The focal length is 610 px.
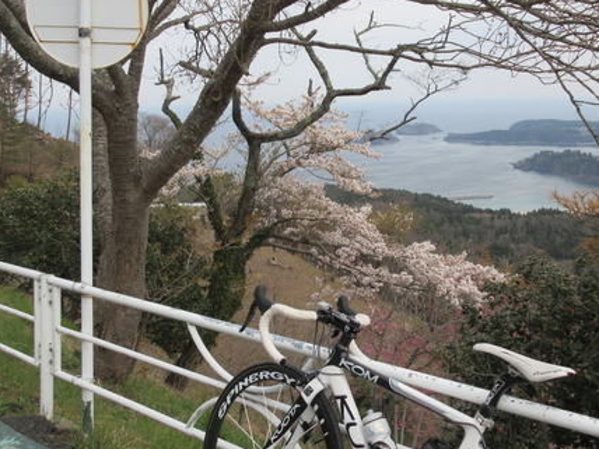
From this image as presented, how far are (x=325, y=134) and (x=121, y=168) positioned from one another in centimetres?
850

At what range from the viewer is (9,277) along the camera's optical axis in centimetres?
1324

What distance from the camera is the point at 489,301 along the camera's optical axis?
20.6 ft

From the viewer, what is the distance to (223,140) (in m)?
17.4

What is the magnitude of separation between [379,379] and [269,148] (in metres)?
11.7

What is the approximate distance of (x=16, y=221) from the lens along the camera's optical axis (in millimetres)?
12445

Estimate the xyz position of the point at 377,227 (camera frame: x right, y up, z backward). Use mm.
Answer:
(2221, -78, -17211)

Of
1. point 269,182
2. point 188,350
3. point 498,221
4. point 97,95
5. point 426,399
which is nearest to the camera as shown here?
point 426,399

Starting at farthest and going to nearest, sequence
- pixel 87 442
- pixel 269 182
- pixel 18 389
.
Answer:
1. pixel 269 182
2. pixel 18 389
3. pixel 87 442

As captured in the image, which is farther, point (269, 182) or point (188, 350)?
point (269, 182)

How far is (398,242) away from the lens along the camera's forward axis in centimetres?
1663

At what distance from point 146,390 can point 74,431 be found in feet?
13.4

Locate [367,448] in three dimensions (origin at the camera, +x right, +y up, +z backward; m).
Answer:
(0.23, -0.75, -2.06)

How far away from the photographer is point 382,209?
19260mm

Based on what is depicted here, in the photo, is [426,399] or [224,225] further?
[224,225]

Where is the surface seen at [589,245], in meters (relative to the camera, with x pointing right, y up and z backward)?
(5.30, -0.39, -10.73)

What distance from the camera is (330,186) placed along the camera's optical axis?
64.1 feet

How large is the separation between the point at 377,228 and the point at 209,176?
521 cm

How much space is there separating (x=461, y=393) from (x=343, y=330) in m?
0.46

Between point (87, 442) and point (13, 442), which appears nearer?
point (13, 442)

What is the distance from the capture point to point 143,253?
7534 millimetres

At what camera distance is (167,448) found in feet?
13.3

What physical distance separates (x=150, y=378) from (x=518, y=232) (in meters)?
14.1
